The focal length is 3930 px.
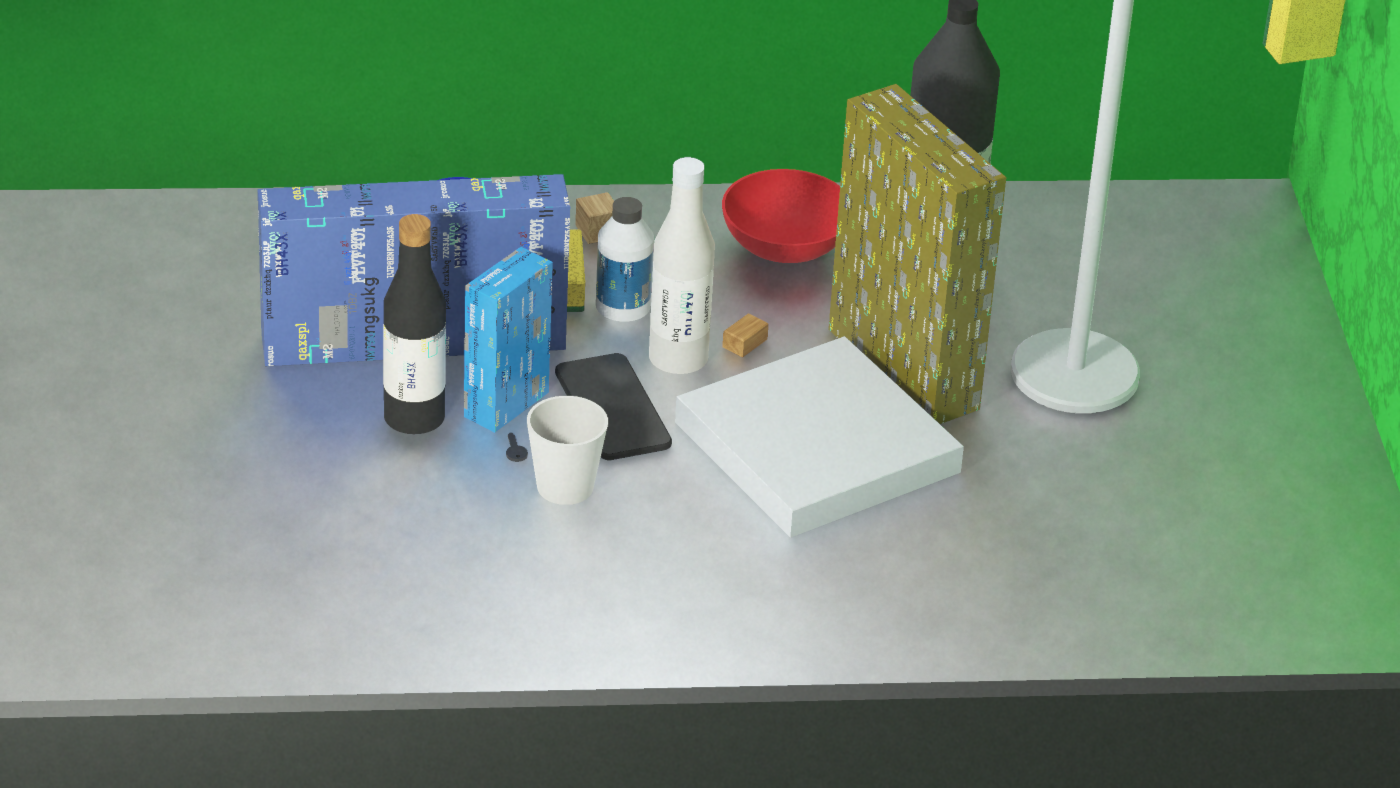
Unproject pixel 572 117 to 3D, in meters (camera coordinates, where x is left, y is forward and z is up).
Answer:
(0.181, 5.584, 0.393)

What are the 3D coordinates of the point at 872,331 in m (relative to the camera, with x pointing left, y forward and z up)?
(-0.172, 3.929, 0.062)

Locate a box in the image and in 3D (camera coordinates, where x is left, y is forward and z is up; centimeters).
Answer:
[357, 256], at (33.5, 384.8, 13.5)

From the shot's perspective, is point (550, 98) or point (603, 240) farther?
point (550, 98)

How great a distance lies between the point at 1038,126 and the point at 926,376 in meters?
1.813

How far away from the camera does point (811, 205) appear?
4147 mm

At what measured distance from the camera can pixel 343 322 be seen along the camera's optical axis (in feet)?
12.776

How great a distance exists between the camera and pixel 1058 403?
3.907 m

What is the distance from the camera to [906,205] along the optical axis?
379.8 cm

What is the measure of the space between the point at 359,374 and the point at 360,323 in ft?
0.171

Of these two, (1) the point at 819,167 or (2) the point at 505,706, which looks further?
(1) the point at 819,167

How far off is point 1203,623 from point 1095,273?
0.401m

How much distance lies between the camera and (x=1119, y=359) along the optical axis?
3965 mm

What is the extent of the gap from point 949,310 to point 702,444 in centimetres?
27.4

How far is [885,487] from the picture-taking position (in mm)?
3777

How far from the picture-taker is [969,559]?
3.727 meters

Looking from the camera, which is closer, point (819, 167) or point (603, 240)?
point (603, 240)

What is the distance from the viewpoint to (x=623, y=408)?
3873 mm

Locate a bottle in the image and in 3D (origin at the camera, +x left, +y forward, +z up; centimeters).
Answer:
(682, 277), at (1.7, 386.2, 11.4)
